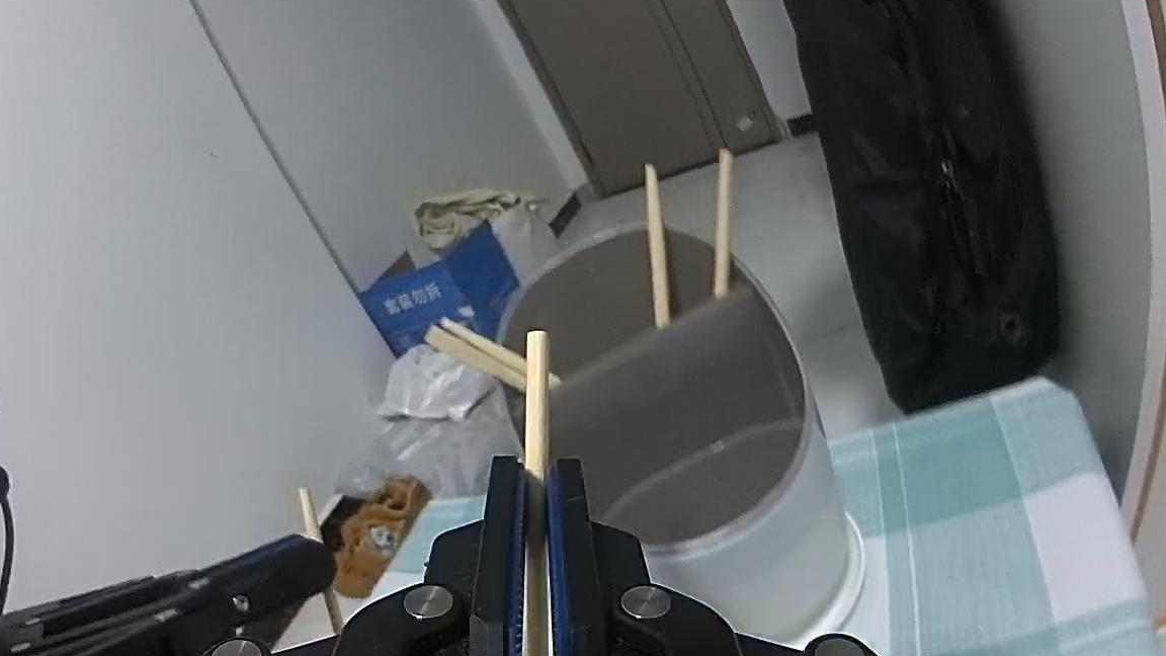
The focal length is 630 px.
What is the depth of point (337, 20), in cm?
165.0
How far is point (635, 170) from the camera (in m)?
2.612
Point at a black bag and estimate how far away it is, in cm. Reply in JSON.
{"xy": [904, 58], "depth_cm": 30.4}
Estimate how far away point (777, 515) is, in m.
0.197
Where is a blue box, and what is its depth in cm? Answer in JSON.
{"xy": [471, 281], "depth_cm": 143.4}
